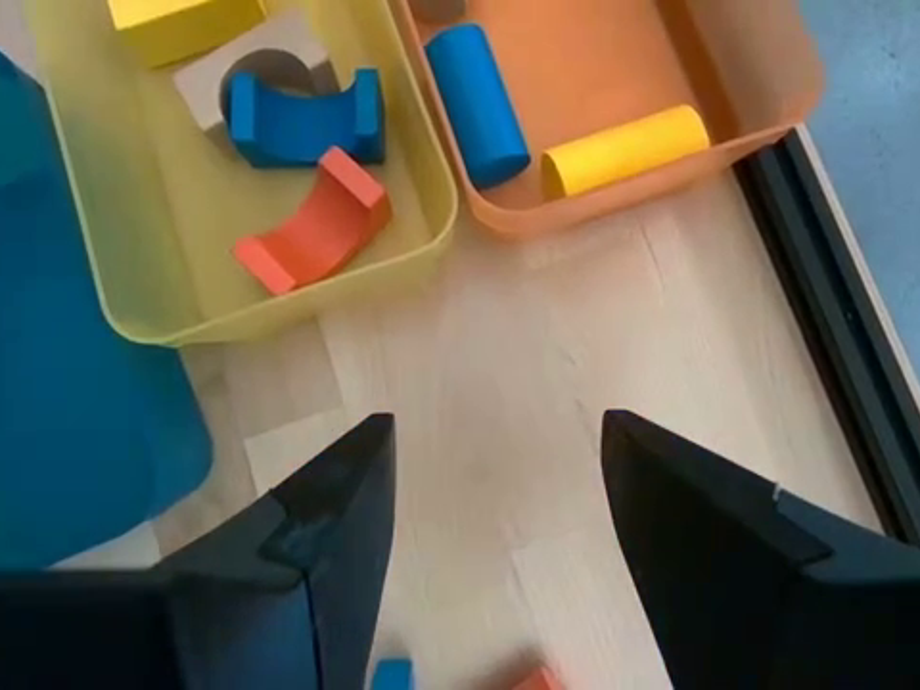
Query: how far do I still have to push forward to be even with the yellow tray near x=167, y=240
(A) 345 millimeters
(B) 48 millimeters
(C) 178 millimeters
(D) 92 millimeters
Result: (C) 178 millimeters
Query: The gripper should point straight at the yellow tray near x=167, y=240. How far must it move in each in-plane direction?
(A) left 129 millimeters; up 2 millimeters
(B) right 129 millimeters; up 2 millimeters
Result: (A) left 129 millimeters; up 2 millimeters
